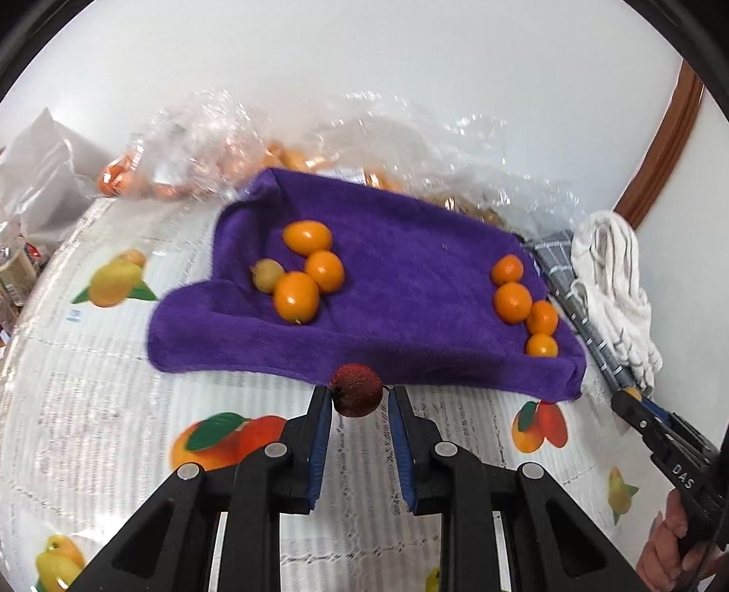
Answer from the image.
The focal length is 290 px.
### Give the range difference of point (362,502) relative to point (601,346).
approximately -15.0 cm

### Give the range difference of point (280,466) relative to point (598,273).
approximately -28.8 cm

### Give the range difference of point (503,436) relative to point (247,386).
approximately 2.7 cm

